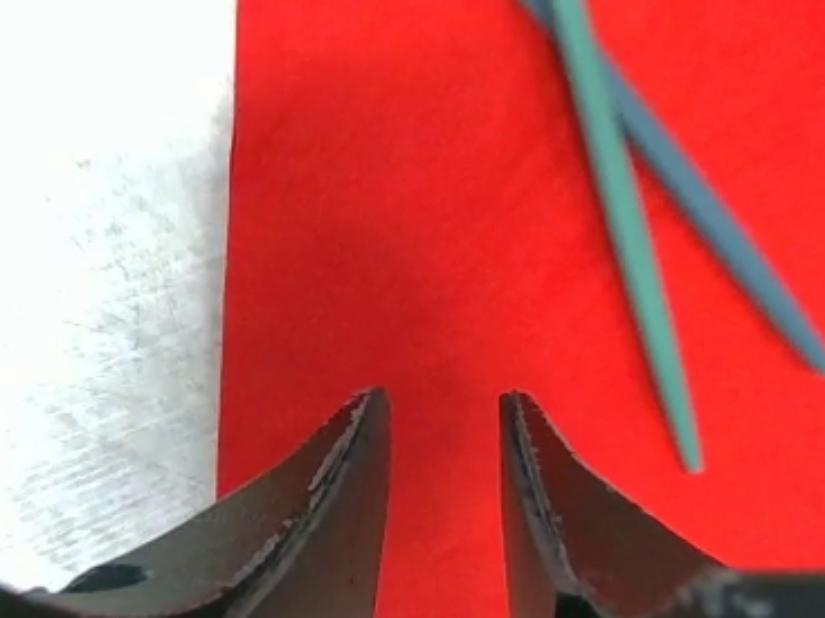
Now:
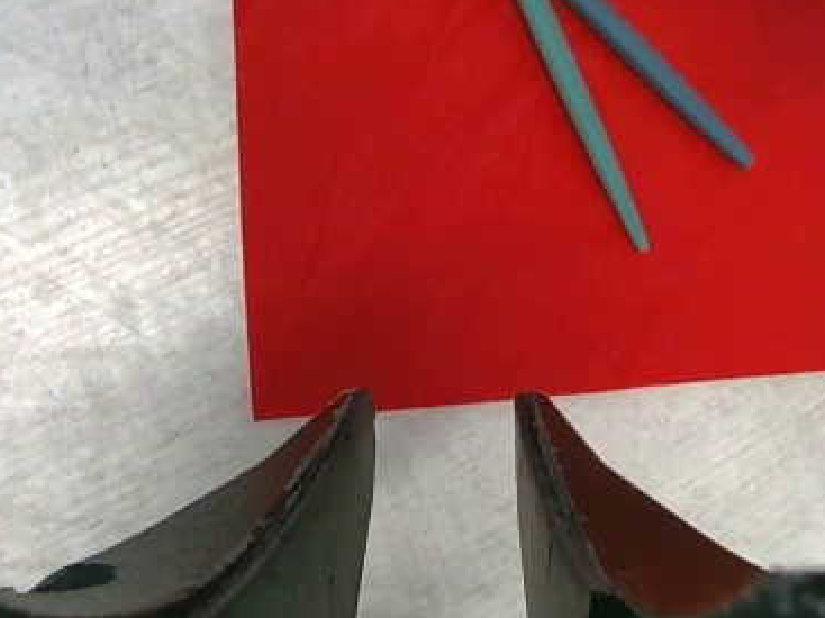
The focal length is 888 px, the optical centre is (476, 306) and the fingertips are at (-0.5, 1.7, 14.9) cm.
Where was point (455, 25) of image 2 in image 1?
[512, 192]
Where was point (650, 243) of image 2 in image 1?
[705, 465]
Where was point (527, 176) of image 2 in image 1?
[575, 380]
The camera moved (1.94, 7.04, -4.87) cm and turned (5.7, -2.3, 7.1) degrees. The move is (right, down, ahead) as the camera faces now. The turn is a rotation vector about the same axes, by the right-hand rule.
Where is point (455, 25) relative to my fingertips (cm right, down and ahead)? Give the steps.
In image 1: (512, 192)
Lens distortion: small
Corrected for the turn = (512, 192) rotated by (-5.7, 2.3, -7.1) degrees = (538, 275)
Parallax in y = 275 - 25 = 250 px
Pixels from centre = 275 - 306 = -31 px
Depth = (focal length * move down - pixels from centre * move ahead) / parallax = (888 * 7.04 - (-31) * (-4.87)) / 250 = (6251.52 - 150.97) / 250 = 6100.55 / 250 = 24.4 cm
Right of the camera = (x - centre x) * depth / focal length = (455 - 476) * 24.4 / 888 = -0.6 cm
Down from the camera = (y - centre y) * depth / focal length = (25 - 306) * 24.4 / 888 = -7.7 cm
Offset = (right, down, depth) - fingertips = (-0.6, -7.7, 24.4) - (-0.5, 1.7, 14.9) = (-0.1, -9.4, 9.5) cm
Between the fingers? no
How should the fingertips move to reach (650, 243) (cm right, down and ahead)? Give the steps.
In image 1: (705, 465)
Lens distortion: small
Corrected for the turn = (705, 465) rotated by (-5.7, 2.3, -7.1) degrees = (773, 527)
Parallax in y = 527 - 243 = 284 px
Pixels from centre = 527 - 306 = 221 px
Depth = (focal length * move down - pixels from centre * move ahead) / parallax = (888 * 7.04 - 221 * (-4.87)) / 284 = (6251.52 - (-1076.27)) / 284 = 7327.79 / 284 = 25.8 cm
Right of the camera = (x - centre x) * depth / focal length = (650 - 476) * 25.8 / 888 = 5.1 cm
Down from the camera = (y - centre y) * depth / focal length = (243 - 306) * 25.8 / 888 = -1.8 cm
Offset = (right, down, depth) - fingertips = (5.1, -1.8, 25.8) - (-0.5, 1.7, 14.9) = (5.6, -3.5, 10.9) cm
Between the fingers? no
